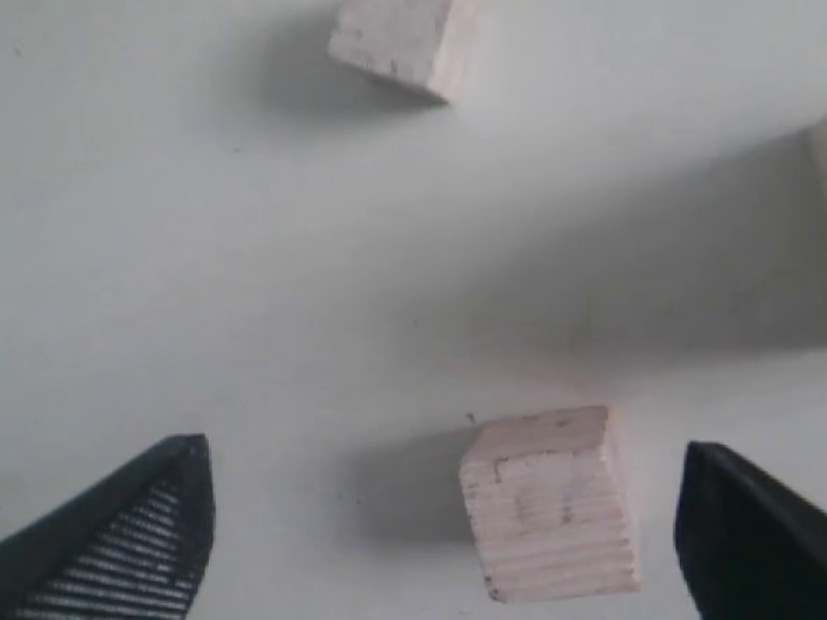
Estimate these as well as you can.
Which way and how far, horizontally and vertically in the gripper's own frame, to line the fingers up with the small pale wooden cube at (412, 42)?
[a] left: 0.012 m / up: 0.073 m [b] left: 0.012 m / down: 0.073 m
[a] left: 0.012 m / up: 0.073 m
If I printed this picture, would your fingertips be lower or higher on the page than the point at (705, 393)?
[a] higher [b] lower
[b] lower
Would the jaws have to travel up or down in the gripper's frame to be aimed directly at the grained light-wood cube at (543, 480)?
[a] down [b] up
[a] down
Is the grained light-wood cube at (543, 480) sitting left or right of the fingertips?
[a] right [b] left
[a] right
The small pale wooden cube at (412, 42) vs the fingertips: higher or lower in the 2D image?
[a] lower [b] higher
[b] higher
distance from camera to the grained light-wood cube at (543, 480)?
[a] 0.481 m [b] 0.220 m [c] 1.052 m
[b] 0.220 m
